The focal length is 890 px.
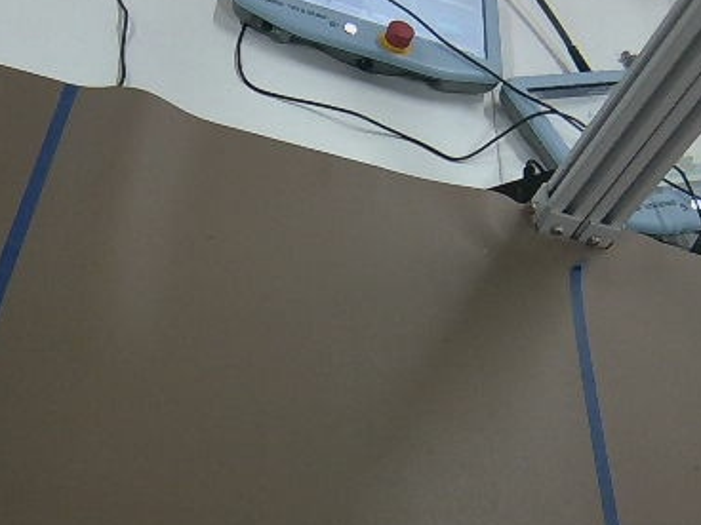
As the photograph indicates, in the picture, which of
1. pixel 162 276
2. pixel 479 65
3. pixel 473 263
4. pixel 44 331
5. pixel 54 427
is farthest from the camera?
pixel 479 65

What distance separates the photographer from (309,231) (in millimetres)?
627

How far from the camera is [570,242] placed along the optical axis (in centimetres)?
70.8

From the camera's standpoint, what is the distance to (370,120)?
0.908 metres

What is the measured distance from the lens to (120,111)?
64.1 cm

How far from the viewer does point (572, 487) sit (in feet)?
1.826

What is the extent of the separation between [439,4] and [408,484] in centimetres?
66.5

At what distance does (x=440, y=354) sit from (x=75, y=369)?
0.239 m

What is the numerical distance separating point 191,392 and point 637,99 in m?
0.352

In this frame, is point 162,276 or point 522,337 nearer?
point 162,276

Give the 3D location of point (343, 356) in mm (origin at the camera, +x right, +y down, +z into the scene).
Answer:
(-4, 60, 565)

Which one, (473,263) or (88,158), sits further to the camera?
(473,263)

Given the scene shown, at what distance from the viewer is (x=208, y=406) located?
50.8cm

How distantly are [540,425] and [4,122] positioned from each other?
1.354 ft

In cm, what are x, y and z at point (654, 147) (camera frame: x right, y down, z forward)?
(21.0, -7.9, 64.2)

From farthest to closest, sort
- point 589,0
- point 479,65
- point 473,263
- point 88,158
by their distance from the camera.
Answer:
point 589,0, point 479,65, point 473,263, point 88,158

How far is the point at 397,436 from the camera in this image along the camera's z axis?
538 millimetres

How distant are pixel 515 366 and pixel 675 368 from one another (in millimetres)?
134

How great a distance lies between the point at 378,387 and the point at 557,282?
192 millimetres

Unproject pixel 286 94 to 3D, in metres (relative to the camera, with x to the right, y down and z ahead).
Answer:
(-0.064, -0.166, 0.892)

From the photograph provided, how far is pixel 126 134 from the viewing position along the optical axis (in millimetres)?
630

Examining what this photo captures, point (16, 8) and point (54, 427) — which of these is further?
point (16, 8)

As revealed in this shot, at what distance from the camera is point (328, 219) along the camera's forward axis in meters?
0.642
